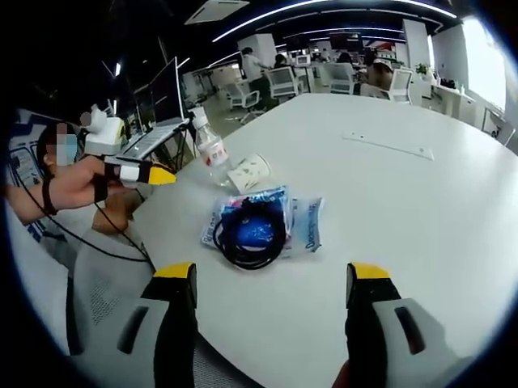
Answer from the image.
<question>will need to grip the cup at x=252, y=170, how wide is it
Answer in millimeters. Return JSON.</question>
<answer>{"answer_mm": 56}</answer>
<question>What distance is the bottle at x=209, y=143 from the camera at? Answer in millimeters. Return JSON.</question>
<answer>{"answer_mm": 338}</answer>
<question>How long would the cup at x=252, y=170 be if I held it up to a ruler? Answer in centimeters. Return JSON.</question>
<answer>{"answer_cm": 8.1}</answer>
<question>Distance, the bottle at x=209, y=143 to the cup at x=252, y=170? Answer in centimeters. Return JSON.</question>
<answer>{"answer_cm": 11.0}</answer>
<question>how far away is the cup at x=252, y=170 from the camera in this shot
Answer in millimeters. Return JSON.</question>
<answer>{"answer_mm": 346}</answer>
